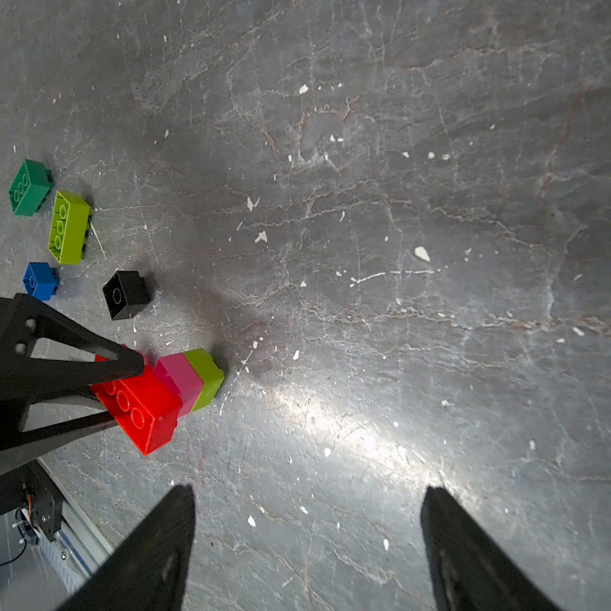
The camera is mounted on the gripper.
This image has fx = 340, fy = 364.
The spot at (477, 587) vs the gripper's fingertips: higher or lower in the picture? The spot at (477, 587) is lower in the picture.
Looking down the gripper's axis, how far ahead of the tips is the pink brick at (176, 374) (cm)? Along where the gripper points, the separation between its tips and the pink brick at (176, 374) is 13.2cm.
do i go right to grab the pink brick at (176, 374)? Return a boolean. False
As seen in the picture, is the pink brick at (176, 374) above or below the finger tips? The pink brick at (176, 374) appears above the finger tips in the picture.
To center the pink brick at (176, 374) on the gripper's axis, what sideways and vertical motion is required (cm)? The sideways and vertical offset from the gripper's axis to the pink brick at (176, 374) is 9.8cm to the left and 5.9cm down.
